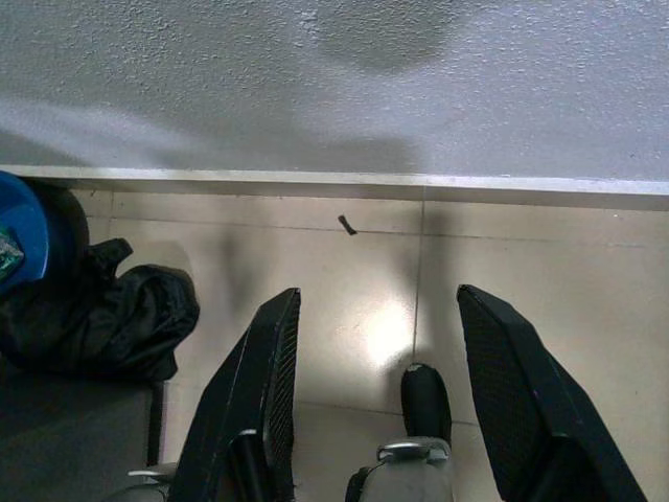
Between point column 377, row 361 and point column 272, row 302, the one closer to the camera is point column 272, row 302.
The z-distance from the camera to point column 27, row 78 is 37.4 centimeters.
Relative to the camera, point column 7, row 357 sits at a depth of 63.9 centimeters.
